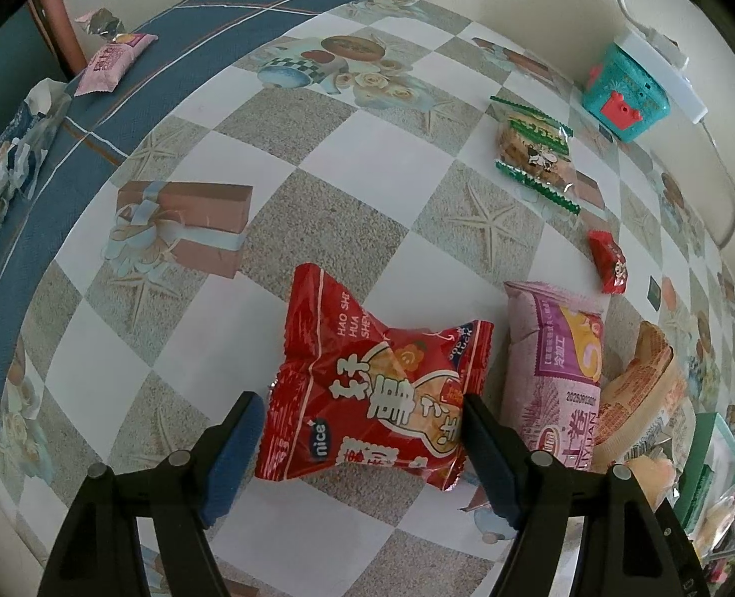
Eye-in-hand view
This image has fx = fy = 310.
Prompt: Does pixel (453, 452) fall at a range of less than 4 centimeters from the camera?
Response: no

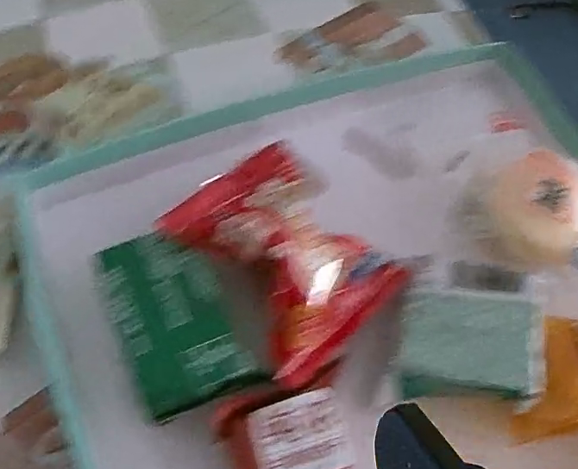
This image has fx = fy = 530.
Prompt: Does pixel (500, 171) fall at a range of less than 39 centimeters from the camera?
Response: yes

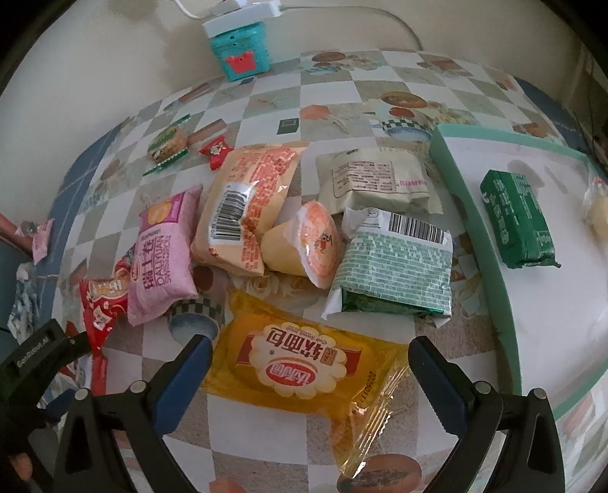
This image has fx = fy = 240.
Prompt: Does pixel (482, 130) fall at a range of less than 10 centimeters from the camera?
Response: no

